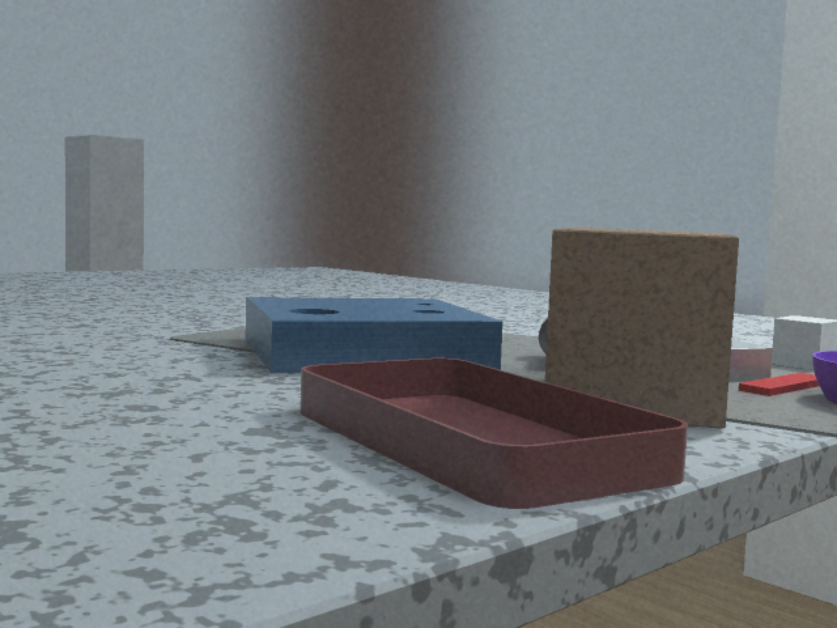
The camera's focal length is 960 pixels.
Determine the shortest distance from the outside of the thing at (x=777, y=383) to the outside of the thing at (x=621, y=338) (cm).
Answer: 1.3
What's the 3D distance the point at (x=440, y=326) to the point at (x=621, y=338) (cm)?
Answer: 14.6
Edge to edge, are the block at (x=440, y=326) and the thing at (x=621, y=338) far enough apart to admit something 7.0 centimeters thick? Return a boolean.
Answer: False
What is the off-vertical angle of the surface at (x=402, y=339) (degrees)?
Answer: 0
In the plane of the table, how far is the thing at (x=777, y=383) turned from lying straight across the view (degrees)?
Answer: 42
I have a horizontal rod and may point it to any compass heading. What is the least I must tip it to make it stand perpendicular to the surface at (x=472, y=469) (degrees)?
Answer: 0
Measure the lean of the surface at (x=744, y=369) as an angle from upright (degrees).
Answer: 0
